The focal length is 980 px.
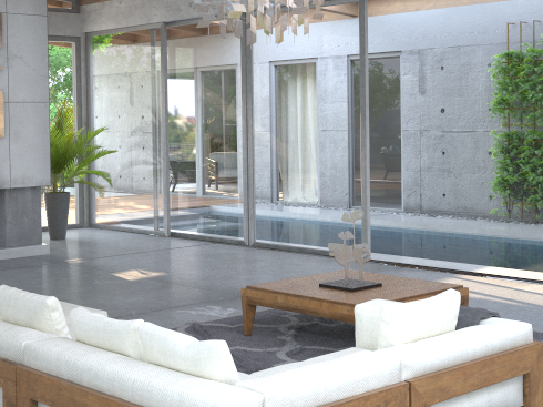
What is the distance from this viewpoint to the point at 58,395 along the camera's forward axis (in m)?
4.06

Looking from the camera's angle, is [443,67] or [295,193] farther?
[443,67]

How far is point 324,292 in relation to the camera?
642 centimetres

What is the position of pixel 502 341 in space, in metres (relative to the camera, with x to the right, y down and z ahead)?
(1.03, 0.61, 4.46)

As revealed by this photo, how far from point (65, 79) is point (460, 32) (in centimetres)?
567

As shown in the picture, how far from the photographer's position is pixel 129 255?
10.9m

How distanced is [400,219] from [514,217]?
1.60 metres

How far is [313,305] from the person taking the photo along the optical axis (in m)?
6.22

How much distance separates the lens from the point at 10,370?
435 cm

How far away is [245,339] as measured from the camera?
661cm

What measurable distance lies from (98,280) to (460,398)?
5.54 meters

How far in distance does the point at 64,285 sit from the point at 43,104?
280cm

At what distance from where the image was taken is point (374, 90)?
1549cm

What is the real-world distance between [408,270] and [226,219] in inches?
117

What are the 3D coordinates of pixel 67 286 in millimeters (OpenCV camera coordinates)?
(-1844, 747, 8882)

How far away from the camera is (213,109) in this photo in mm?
11885

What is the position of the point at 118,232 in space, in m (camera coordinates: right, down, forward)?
(-2.06, 0.38, 13.18)

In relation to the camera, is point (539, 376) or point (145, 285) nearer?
point (539, 376)

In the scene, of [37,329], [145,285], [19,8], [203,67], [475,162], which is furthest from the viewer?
[475,162]

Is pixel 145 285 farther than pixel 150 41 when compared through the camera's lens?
No

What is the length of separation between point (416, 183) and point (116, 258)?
585 cm

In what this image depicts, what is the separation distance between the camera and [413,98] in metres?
14.8

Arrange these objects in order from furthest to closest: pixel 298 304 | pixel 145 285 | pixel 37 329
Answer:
pixel 145 285, pixel 298 304, pixel 37 329
